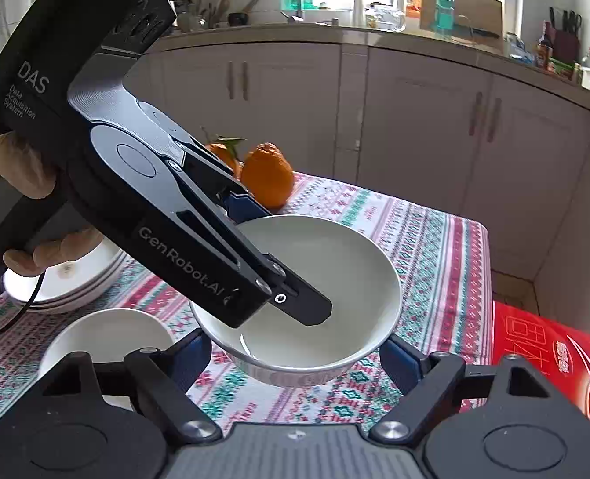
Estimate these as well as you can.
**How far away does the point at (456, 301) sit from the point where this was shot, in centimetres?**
about 33.4 cm

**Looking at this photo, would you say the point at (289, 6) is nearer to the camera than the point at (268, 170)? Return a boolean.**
false

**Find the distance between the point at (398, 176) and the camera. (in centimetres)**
about 104.9 cm

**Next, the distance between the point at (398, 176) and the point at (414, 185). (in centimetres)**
about 6.1 cm

